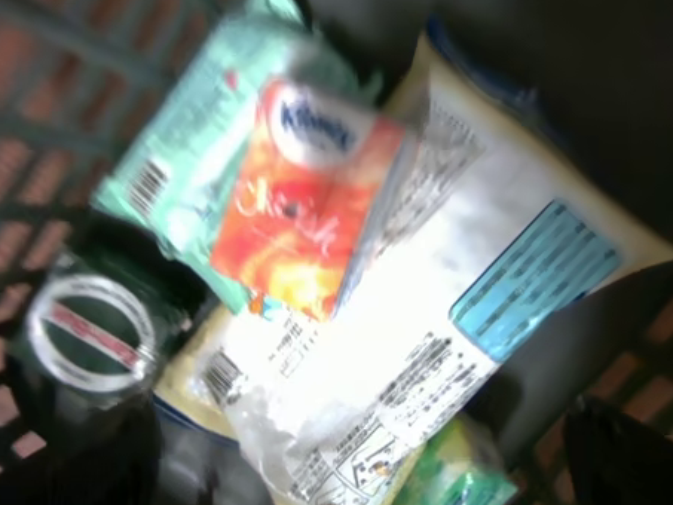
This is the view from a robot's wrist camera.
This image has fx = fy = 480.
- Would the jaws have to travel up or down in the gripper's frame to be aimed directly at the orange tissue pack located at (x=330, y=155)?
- up
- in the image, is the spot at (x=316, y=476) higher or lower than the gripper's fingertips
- lower
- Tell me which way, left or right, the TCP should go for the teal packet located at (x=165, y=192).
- left
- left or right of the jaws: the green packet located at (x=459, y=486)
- right
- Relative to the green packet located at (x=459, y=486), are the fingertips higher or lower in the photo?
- higher
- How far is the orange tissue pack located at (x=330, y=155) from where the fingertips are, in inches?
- 3.5in
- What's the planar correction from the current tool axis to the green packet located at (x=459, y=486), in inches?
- right by 1.7in, then down by 4.0in
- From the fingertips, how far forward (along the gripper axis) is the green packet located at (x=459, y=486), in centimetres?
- 6.5cm
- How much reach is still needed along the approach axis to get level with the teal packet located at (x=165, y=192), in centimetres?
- 11.9cm
